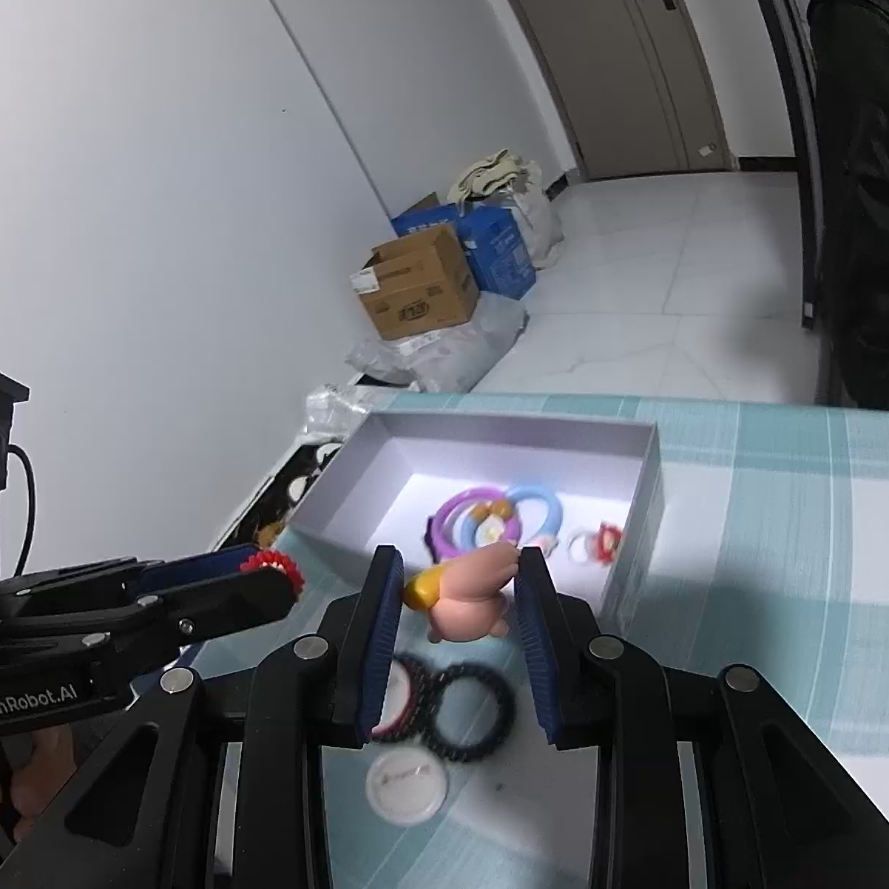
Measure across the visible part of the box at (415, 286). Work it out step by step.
Real size ≈ 28.8 cm
Edges: (365, 307), (468, 264)
Size in the image = √((468 − 365)² + (307 − 264)²) = 112 px
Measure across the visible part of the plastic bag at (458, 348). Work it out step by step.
Real size ≈ 42.1 cm
Edges: (380, 380), (525, 321)
Size in the image = √((525 − 380)² + (380 − 321)²) = 157 px
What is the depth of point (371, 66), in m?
1.077
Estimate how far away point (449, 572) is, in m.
0.116
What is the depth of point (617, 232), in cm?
151.3
